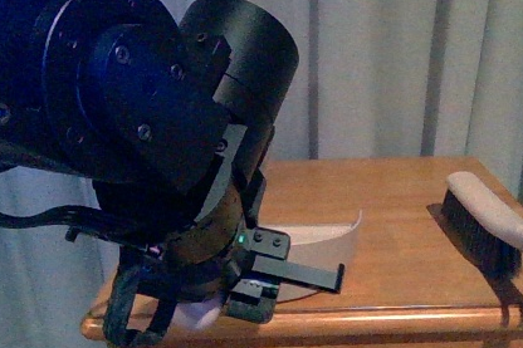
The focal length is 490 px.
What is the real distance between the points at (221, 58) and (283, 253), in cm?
14.9
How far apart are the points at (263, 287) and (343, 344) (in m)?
0.227
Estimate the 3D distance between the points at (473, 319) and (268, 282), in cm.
24.6
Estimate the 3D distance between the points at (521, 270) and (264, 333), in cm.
25.5
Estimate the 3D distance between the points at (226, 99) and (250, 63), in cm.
2.1
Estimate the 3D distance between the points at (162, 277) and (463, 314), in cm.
31.5
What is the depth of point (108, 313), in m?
0.197
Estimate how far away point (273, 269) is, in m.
0.302
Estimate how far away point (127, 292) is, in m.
0.196
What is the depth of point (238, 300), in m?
0.306
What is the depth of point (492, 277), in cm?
48.9
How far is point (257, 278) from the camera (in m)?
0.303
